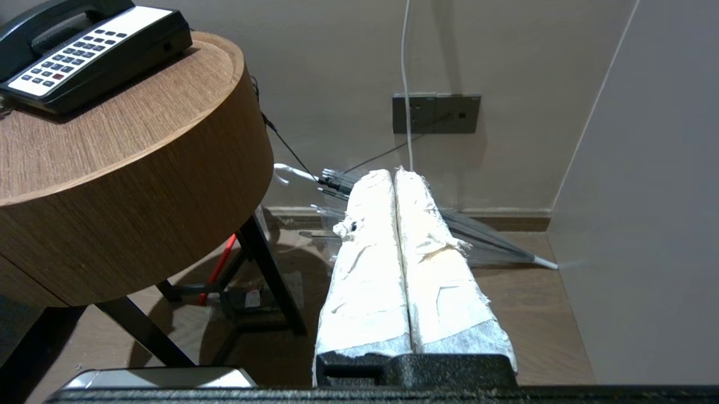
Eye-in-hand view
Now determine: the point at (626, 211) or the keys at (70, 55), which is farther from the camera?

The point at (626, 211)

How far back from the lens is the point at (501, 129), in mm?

788 mm

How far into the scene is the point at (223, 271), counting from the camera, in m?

0.948 m

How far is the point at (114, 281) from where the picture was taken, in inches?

15.9 in

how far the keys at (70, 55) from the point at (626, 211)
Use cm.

86.6 cm

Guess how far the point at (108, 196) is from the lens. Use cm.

33.9 cm

